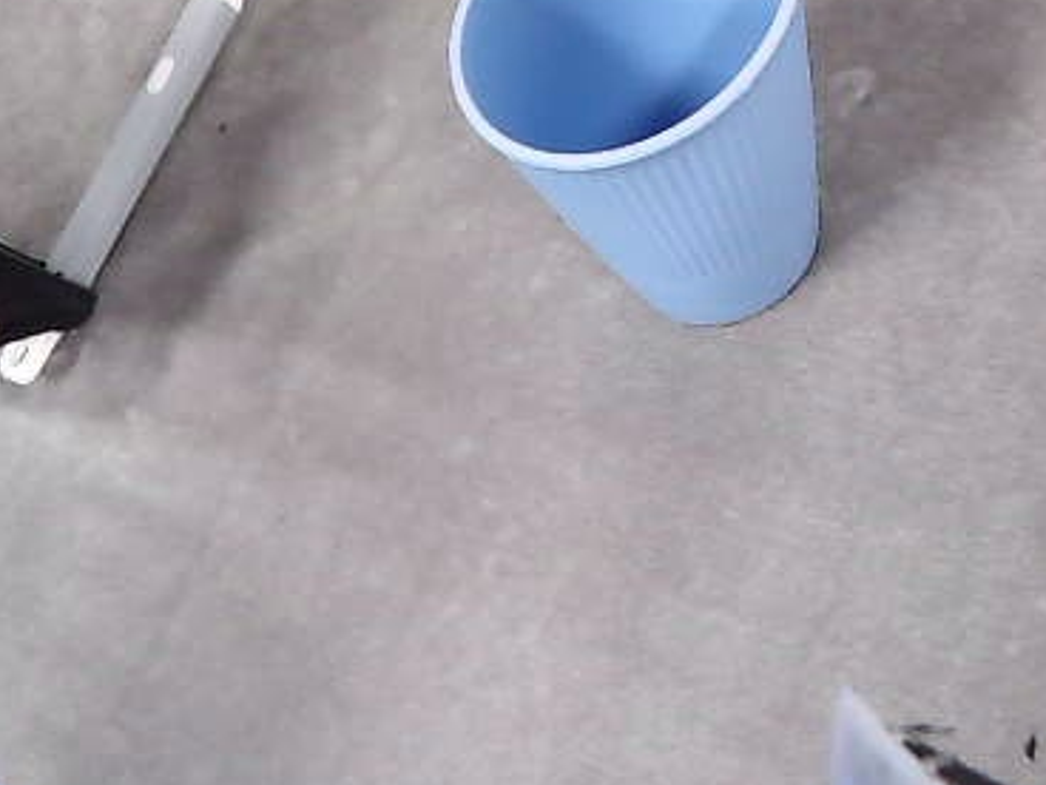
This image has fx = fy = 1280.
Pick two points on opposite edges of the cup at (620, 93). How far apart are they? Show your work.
True span ≈ 7.9 cm
Opposite edges: (462, 106), (808, 79)
Span in pixels = sqrt((808 - 462)^2 + (106 - 79)^2) = 347 px
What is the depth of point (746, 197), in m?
0.308
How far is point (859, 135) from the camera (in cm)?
37.6
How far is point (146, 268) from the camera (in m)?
0.483
